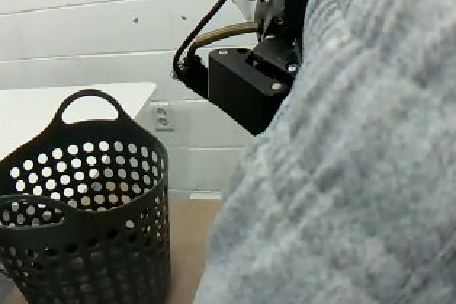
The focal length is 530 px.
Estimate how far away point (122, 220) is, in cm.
53.8
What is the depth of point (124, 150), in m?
0.71
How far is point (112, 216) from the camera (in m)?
0.53
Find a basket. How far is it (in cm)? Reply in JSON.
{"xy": [102, 239], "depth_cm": 53.2}
